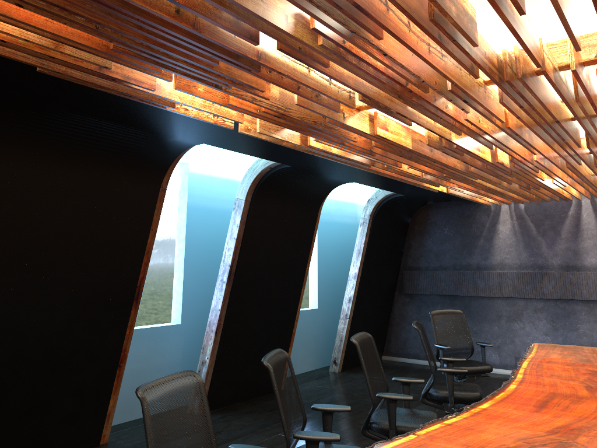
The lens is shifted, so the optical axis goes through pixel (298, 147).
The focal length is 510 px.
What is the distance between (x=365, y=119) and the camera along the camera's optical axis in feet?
14.2

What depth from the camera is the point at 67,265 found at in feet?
15.7

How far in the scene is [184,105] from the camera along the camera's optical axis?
381 centimetres

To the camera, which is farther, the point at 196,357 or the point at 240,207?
the point at 196,357

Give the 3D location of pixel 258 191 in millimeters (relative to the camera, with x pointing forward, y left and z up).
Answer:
(6666, 521, -570)

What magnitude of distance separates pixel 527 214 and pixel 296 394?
678 cm

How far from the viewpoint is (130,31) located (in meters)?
2.48

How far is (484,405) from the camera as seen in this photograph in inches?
150

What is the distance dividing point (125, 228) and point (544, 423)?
3.98 meters

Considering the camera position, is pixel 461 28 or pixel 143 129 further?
pixel 143 129

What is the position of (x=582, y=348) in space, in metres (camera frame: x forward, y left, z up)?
(6.46, -3.59, -2.54)

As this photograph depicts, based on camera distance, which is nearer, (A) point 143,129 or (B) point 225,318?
(A) point 143,129

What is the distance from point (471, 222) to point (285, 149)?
5.67m

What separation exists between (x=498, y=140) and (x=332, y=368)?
611 centimetres

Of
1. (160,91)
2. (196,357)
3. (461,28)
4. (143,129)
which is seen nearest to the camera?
(461,28)

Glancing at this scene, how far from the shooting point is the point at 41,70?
9.69 feet

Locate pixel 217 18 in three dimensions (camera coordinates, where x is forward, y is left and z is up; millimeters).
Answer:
(2377, 378, 596)

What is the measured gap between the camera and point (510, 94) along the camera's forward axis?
3339mm

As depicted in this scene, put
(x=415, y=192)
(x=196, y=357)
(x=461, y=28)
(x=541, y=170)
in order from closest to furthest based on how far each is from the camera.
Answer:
(x=461, y=28) → (x=541, y=170) → (x=196, y=357) → (x=415, y=192)

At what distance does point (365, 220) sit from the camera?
9.21m

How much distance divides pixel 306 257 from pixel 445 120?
440 cm

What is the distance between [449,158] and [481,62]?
2962mm

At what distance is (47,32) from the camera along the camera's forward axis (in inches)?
96.4
